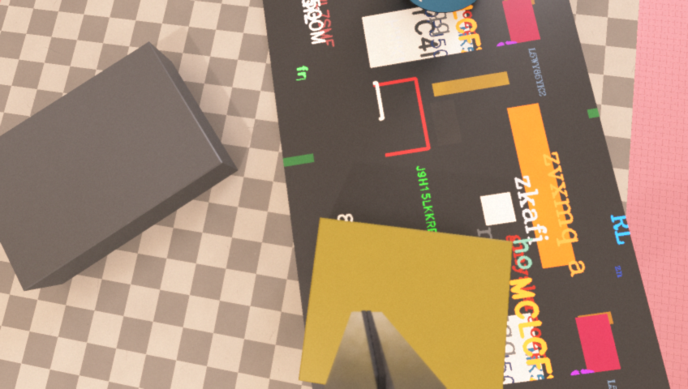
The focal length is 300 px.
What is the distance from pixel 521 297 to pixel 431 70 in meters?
0.180

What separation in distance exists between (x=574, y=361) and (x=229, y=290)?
247mm

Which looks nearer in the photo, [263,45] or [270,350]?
[270,350]

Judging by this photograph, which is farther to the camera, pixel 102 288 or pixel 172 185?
pixel 102 288

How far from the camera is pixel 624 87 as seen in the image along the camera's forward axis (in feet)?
0.748

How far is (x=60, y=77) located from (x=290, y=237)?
237 mm

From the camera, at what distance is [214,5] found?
0.833 ft

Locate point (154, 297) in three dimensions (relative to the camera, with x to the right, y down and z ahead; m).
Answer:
(-0.143, 0.077, 0.229)

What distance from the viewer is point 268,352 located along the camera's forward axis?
22.0 cm

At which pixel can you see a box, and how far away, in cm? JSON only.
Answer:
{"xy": [415, 295], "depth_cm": 17.5}

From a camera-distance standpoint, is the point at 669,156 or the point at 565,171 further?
the point at 669,156

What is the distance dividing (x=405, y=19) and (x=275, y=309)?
0.246 m

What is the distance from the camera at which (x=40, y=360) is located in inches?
9.00

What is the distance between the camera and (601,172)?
220mm

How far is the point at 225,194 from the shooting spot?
235mm

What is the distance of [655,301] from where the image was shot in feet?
2.725

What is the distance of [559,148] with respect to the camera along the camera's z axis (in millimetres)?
224

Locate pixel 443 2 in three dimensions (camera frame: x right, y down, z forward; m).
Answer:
(0.074, -0.142, 0.226)
